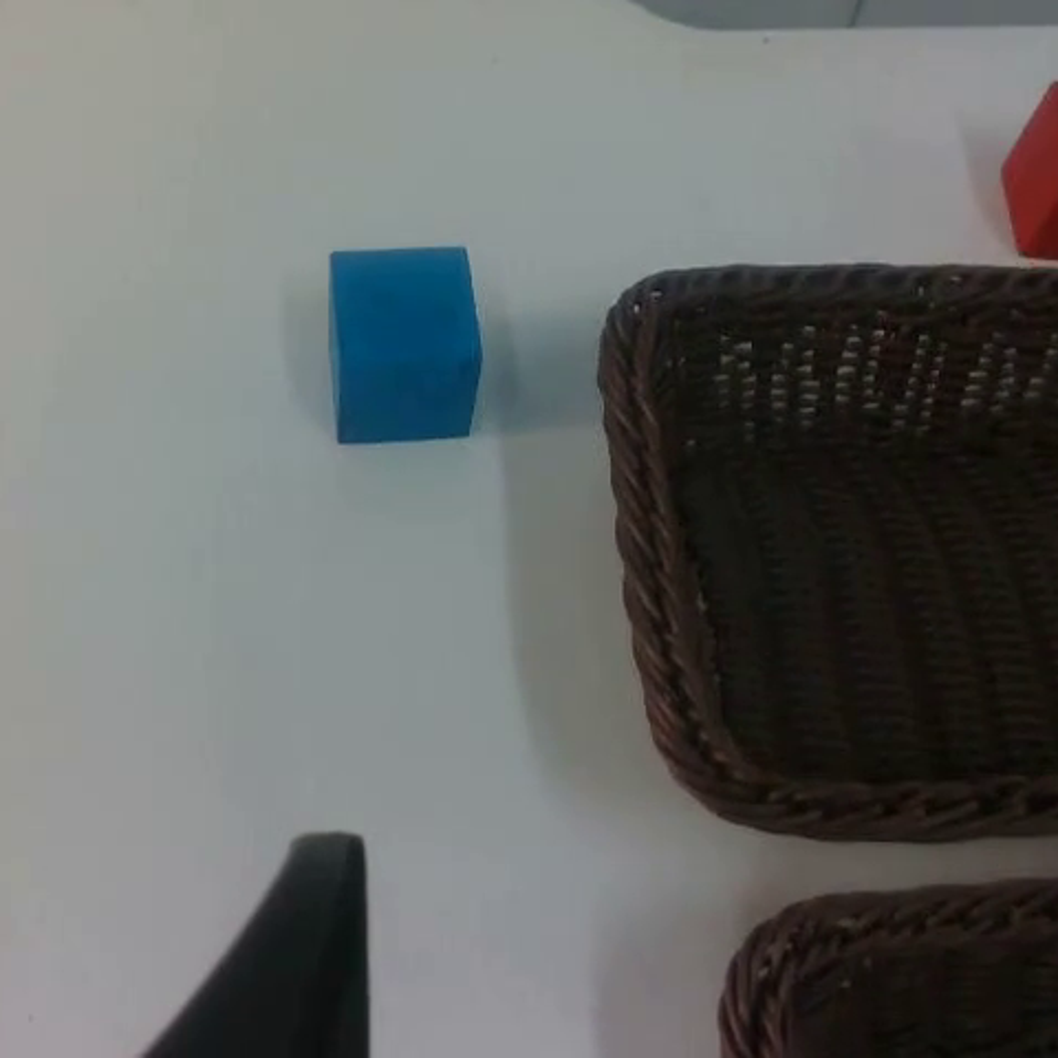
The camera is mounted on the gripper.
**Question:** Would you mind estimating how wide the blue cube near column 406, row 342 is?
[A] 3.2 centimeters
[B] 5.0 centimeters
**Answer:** B

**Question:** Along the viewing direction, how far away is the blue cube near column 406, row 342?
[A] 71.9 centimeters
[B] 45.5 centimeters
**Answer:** B

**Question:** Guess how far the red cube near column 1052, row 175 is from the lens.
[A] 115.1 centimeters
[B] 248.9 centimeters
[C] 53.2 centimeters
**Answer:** C

